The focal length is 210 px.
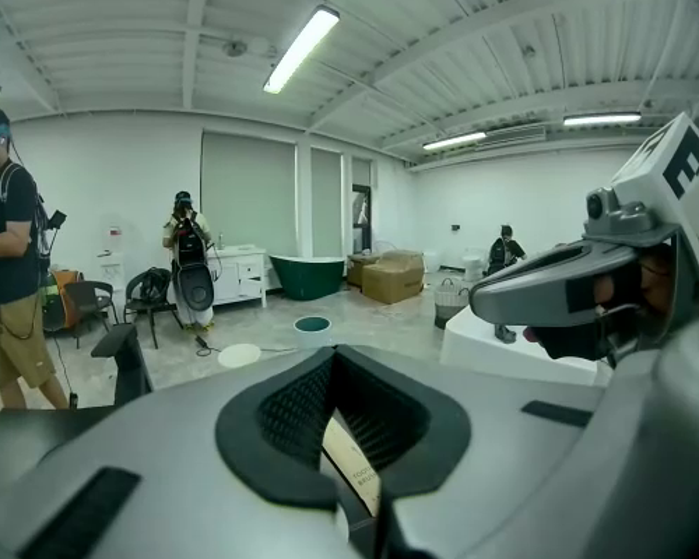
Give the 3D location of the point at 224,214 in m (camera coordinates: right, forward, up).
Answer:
(-1.749, 2.544, 0.875)

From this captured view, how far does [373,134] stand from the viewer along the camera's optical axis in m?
3.392

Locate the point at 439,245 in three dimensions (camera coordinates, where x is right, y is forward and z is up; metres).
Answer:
(2.169, 4.844, 0.775)

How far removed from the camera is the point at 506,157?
327.4cm

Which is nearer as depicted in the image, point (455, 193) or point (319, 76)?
point (319, 76)

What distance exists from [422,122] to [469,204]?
2108 mm

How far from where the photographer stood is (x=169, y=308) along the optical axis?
2.117m

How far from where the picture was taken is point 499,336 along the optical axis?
5.270ft

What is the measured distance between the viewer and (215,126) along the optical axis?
6.789 ft

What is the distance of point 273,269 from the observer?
3.025 m

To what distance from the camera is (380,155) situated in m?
4.125

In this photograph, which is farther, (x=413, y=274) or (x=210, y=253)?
(x=413, y=274)

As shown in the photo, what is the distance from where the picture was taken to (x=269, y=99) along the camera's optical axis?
80.51 inches

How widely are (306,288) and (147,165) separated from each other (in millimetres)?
2668

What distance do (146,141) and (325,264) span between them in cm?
292.7

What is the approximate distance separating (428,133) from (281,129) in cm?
243.8

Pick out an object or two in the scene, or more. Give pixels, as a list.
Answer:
- tan box [351,466]

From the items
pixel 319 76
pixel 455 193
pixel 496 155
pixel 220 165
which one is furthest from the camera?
pixel 455 193
